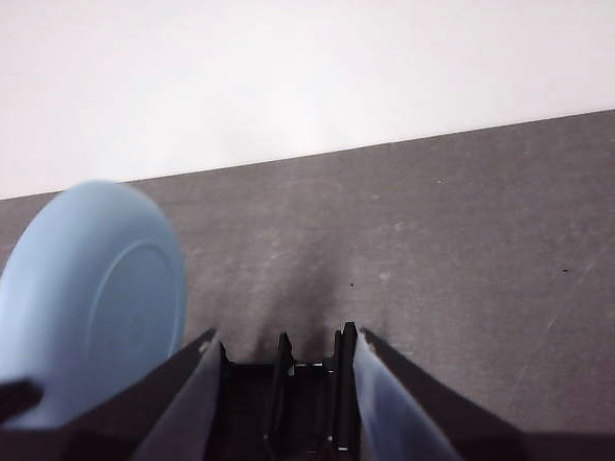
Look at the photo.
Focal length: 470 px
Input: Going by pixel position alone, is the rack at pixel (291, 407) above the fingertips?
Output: No.
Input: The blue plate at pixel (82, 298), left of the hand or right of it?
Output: Left, that's it.
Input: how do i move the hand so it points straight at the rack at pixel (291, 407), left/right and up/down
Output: Move 3mm right and 241mm down to align with the rack at pixel (291, 407).
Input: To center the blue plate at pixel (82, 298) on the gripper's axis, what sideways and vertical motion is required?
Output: The sideways and vertical offset from the gripper's axis to the blue plate at pixel (82, 298) is 122mm left and 56mm down.
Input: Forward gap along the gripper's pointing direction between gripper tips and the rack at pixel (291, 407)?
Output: 262mm ahead.
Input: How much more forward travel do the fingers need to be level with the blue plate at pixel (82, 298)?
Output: 137mm forward.
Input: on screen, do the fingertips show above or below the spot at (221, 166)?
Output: In the picture, the fingertips are below the spot at (221, 166).
